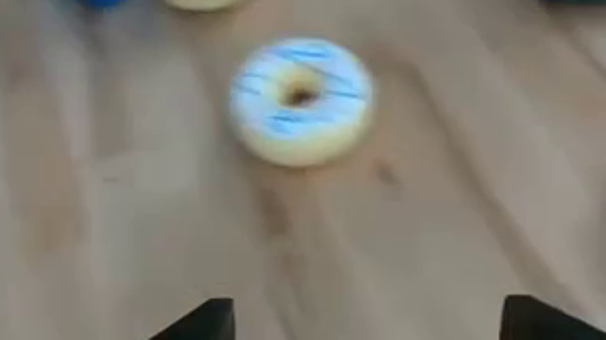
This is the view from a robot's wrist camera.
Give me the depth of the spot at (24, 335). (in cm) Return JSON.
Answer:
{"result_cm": 34.9}
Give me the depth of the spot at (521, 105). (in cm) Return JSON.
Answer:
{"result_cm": 37.2}
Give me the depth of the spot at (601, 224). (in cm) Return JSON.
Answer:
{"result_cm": 32.6}
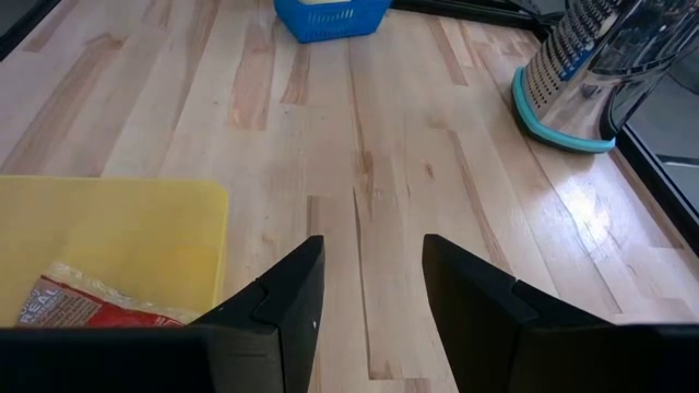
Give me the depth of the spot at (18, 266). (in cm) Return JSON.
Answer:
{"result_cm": 24.5}
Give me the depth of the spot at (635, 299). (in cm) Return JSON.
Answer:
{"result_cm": 31.9}
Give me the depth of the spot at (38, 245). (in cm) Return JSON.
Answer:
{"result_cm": 25.6}
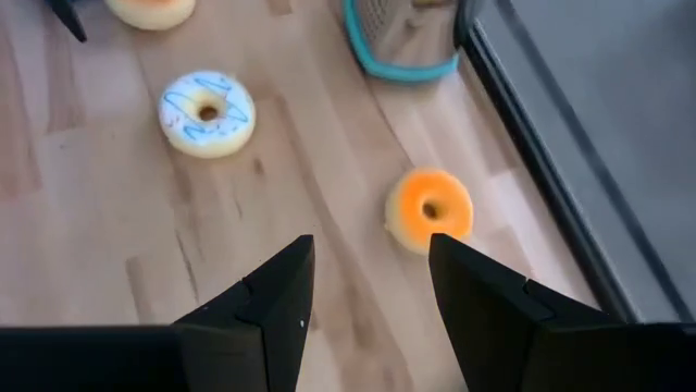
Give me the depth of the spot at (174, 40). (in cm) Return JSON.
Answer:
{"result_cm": 35.4}
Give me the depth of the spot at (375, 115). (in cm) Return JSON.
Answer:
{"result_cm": 37.5}
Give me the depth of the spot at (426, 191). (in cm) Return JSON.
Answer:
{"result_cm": 32.9}
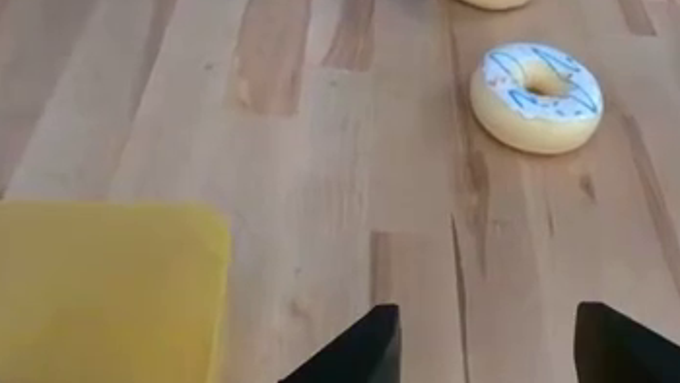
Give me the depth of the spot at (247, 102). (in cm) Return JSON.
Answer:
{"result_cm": 38.6}
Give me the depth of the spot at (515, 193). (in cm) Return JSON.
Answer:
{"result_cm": 35.1}
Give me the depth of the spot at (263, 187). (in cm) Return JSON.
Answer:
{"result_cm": 34.4}
